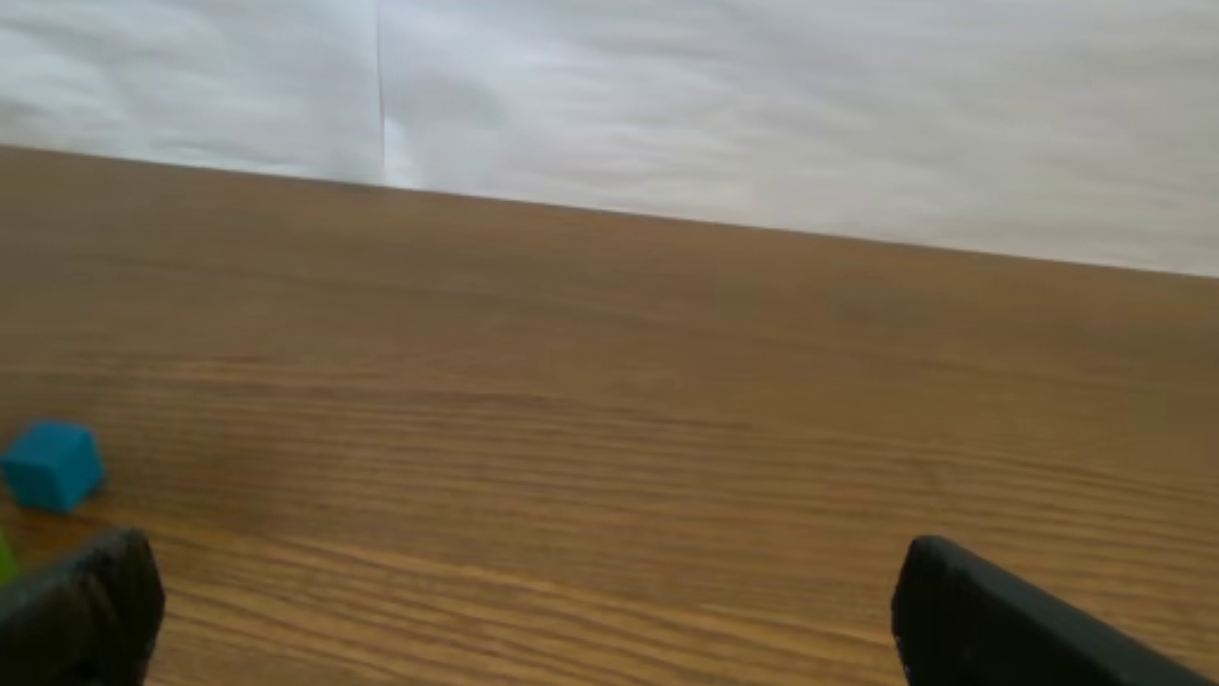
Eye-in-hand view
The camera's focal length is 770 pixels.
Would a 2 centimeters slot accommodate the blue cube widthwise?
A: No
B: Yes
-> A
What's the z-distance of the blue cube from the camera?
A: 61 centimeters
B: 117 centimeters
C: 32 centimeters
-> C
